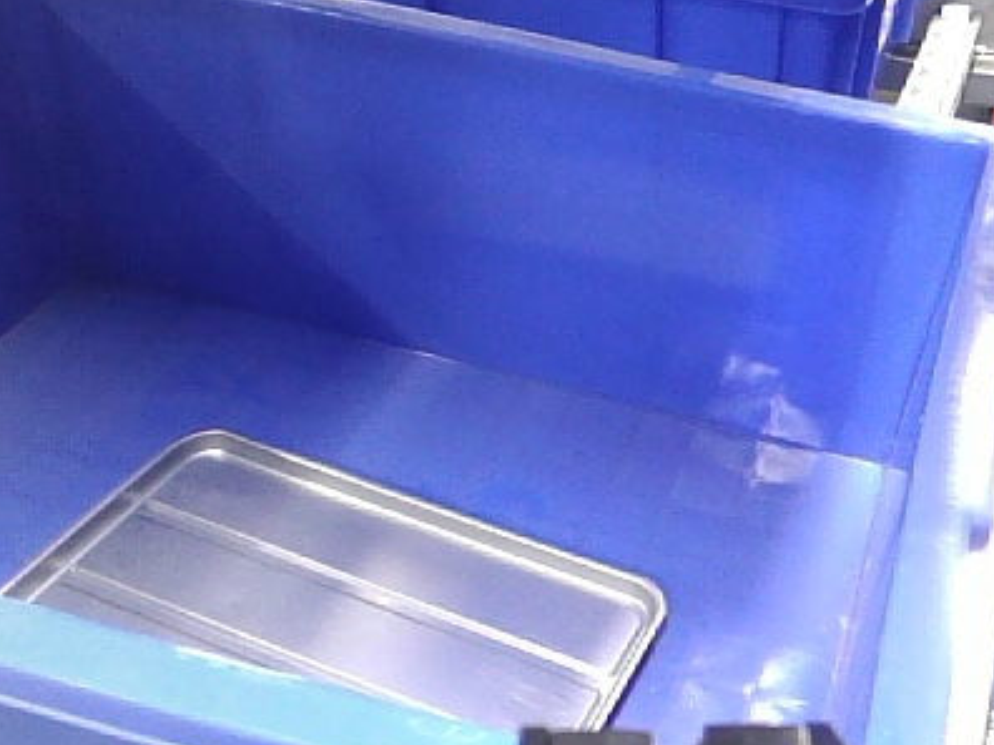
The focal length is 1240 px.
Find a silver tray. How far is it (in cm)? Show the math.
Position in the image: (242, 550)
Opposite edges: (98, 508), (637, 660)
Apparent size = √((637 − 98)² + (660 − 508)²) = 560 px
True size ≈ 24.2 cm
Depth = focal length × true size ÷ apparent size = 1240 × 24.2 ÷ 560 = 53.6 cm
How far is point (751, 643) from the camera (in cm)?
50.8
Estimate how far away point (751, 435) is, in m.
0.60
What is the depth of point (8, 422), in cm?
57.5
